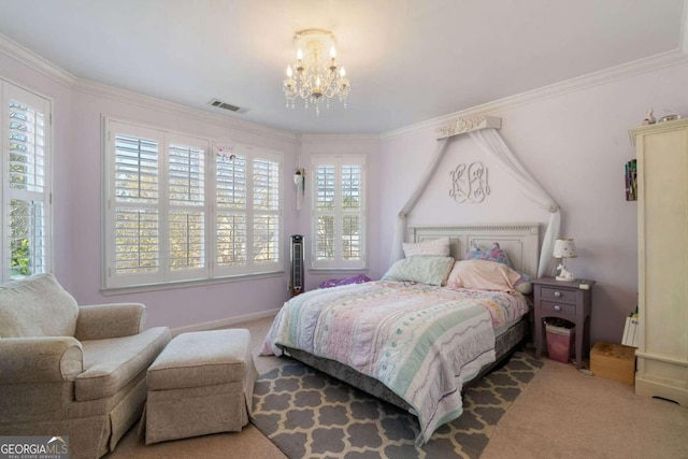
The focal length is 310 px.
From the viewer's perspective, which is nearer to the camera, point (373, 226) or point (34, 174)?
point (34, 174)

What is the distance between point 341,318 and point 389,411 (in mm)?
712

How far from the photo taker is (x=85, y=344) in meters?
2.22

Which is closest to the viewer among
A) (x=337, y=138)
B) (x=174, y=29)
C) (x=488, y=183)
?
(x=174, y=29)

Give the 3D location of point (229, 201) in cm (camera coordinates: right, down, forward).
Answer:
(-154, -38, 412)

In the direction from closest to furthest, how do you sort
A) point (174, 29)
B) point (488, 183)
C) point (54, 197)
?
point (174, 29) → point (54, 197) → point (488, 183)

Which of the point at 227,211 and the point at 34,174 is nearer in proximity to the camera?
the point at 34,174

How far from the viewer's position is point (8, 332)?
69.6 inches

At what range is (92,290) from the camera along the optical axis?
3197 mm

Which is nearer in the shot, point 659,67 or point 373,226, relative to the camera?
point 659,67

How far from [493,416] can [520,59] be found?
2.90 metres

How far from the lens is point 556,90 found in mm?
3203

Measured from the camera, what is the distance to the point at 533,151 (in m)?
3.43

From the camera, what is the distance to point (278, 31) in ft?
7.63

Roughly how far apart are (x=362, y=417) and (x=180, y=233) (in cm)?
296

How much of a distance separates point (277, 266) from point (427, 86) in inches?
124

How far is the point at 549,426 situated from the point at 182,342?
2.53m

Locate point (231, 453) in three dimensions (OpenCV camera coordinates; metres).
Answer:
(-0.64, 1.28, 1.74)

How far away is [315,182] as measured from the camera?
4.85 m

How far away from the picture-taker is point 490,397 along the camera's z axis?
90.7 inches

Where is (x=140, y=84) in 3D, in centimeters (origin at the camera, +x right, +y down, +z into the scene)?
(-213, -152, 319)

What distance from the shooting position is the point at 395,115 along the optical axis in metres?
4.08

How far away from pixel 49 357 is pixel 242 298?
271 cm
